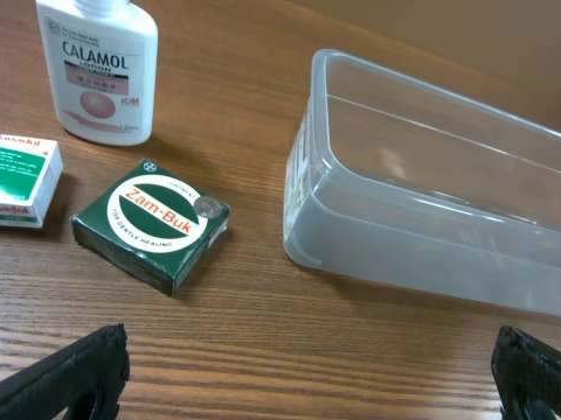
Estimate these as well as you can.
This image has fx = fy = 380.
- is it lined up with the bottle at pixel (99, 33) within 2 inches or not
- No
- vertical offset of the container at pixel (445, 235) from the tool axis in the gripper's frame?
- You'd move 1.6 inches down.
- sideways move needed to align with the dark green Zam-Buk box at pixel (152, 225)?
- Best guess: 3.6 inches left.
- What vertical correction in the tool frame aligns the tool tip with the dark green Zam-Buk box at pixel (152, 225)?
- It's 1.2 inches down.
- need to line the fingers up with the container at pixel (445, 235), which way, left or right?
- Right.
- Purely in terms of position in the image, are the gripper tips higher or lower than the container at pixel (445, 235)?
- In the image, the gripper tips appear lower than the container at pixel (445, 235).
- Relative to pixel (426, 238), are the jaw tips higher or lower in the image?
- In the image, the jaw tips appear lower than pixel (426, 238).
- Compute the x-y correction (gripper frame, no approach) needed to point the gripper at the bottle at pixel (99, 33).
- You'd move 4.6 inches left and 2.7 inches up.
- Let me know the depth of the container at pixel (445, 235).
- About 9.0 inches from the camera.
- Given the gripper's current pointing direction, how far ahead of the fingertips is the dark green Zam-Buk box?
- 4.7 inches from the fingertips.
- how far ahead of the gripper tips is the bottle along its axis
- About 6.2 inches, forward only.
